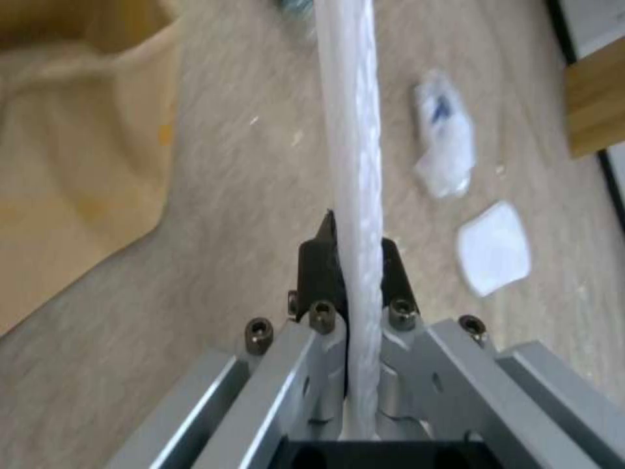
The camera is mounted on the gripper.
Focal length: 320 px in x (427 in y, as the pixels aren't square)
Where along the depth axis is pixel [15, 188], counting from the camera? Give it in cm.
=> I'd say 16.1 centimeters.
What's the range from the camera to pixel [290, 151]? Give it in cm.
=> 28.8 centimeters or so.
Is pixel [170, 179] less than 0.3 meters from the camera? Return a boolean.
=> true
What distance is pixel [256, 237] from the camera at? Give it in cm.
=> That's 25.2 centimeters.
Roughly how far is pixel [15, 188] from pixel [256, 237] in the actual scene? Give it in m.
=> Roughly 0.141 meters.
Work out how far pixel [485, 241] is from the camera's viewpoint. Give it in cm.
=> Somewhere near 51.3 centimeters.
